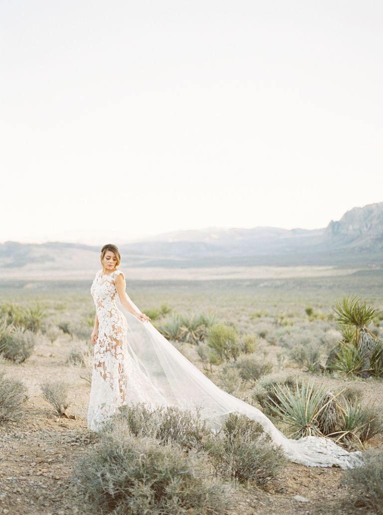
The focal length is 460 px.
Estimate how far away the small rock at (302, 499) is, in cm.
381.8
